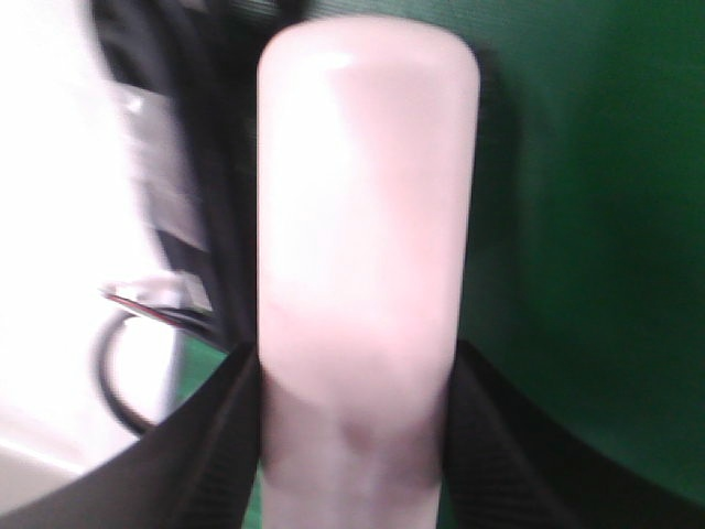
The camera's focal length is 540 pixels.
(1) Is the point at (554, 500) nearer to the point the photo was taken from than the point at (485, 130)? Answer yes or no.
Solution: Yes.
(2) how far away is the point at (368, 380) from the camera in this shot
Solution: About 4.1 inches.
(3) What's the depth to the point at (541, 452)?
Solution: About 3.0 inches.
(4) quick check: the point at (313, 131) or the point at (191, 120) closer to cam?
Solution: The point at (313, 131).
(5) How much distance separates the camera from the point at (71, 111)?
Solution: About 6.4 inches.
